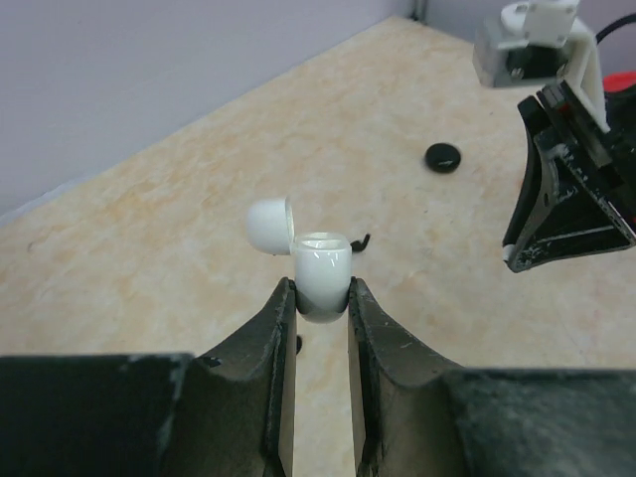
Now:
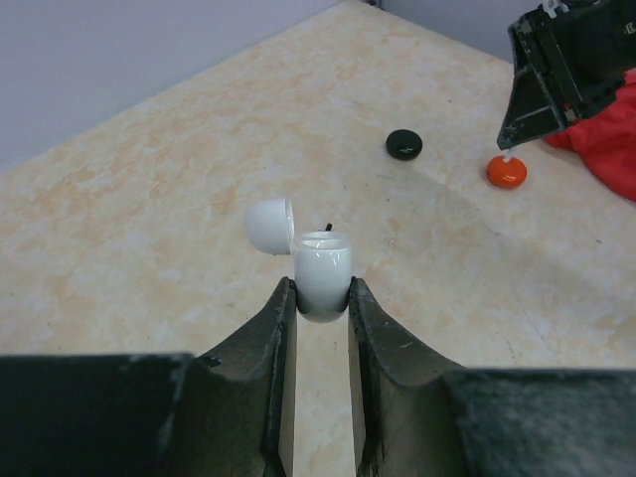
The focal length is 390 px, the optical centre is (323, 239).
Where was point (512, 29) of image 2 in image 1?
moved
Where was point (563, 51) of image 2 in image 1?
moved
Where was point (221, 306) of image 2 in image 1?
hidden
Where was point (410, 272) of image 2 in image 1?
[446, 282]
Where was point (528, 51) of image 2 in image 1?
moved
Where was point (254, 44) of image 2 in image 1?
[300, 63]
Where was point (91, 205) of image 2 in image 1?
[152, 214]
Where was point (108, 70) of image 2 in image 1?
[169, 92]
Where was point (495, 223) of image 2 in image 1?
hidden
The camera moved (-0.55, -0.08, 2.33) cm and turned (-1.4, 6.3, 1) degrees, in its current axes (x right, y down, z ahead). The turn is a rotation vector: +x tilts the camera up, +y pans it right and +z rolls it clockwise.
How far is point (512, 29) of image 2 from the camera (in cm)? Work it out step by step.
In image 1: it moved, so can't triangulate
Estimated depth ≈ 31.9 cm
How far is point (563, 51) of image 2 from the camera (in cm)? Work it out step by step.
In image 1: it moved, so can't triangulate
Estimated depth ≈ 29.7 cm
